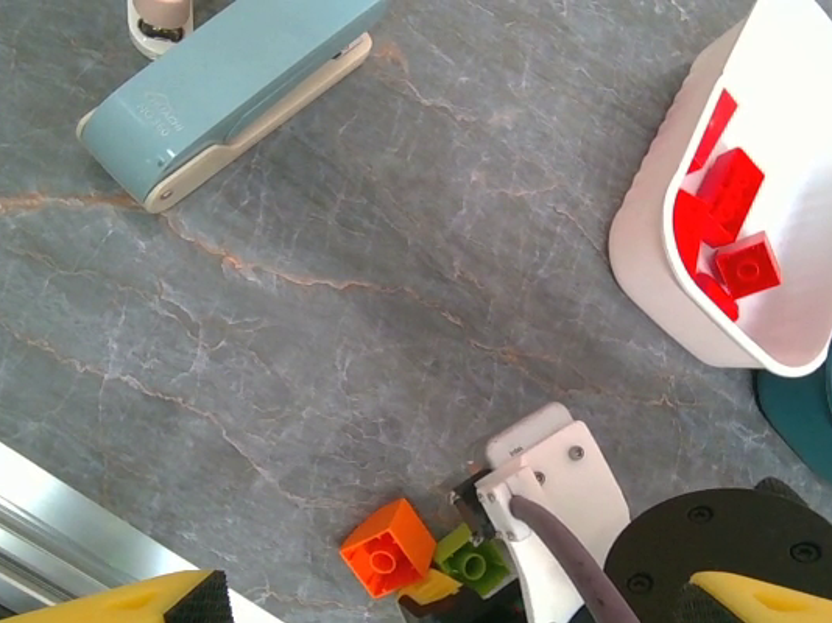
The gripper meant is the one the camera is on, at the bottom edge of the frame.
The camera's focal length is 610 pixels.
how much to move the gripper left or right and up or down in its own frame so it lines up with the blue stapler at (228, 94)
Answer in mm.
It's 92 mm to the left and 67 mm up.
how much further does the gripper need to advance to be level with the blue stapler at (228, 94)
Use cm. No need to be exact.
Something like 20 cm.
